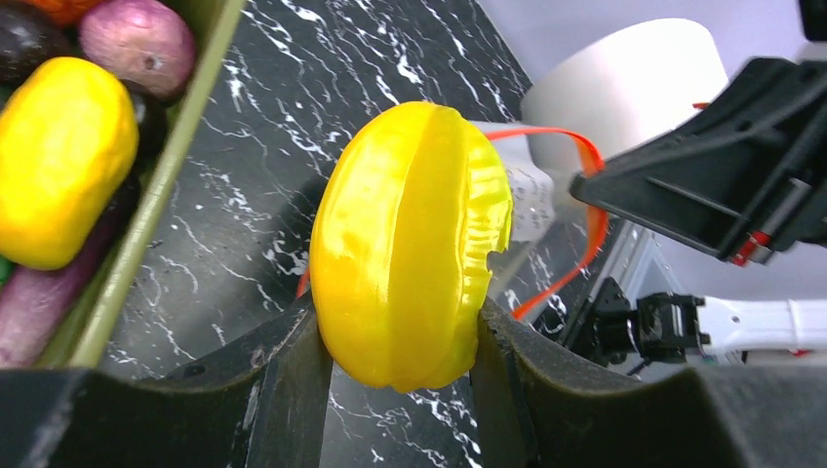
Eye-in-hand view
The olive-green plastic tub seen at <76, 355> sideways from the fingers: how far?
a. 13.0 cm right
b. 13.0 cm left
b
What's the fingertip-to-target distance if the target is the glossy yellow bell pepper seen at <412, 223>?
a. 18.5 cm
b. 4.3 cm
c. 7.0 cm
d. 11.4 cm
b
